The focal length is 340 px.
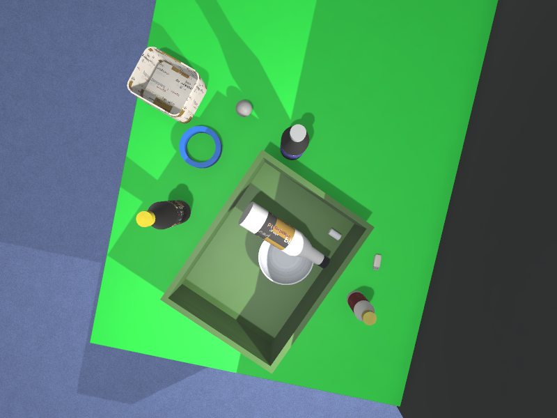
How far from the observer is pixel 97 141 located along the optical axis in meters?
1.741

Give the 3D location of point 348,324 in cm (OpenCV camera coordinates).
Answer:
(18.1, 30.0, 88.8)

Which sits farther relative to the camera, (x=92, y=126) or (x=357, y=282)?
(x=92, y=126)

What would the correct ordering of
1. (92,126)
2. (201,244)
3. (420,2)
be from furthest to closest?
(92,126) > (420,2) > (201,244)

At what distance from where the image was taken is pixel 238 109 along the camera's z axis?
82.3 centimetres

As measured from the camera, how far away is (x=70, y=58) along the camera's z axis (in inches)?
67.68

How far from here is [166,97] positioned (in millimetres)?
851

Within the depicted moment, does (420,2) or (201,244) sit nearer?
(201,244)

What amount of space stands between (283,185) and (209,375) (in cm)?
138.0

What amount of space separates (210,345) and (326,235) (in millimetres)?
412

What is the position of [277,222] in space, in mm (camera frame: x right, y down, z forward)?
(-2, 30, 760)

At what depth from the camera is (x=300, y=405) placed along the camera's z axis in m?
1.822

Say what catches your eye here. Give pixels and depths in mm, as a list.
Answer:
- bottle (361,307): 778 mm
- ball (244,108): 818 mm

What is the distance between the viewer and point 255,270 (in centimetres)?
87.5

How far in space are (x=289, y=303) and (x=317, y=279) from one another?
98 millimetres

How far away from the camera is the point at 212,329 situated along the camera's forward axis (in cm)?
76.3

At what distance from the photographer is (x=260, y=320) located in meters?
0.882

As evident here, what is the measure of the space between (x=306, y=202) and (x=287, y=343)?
1.107 ft
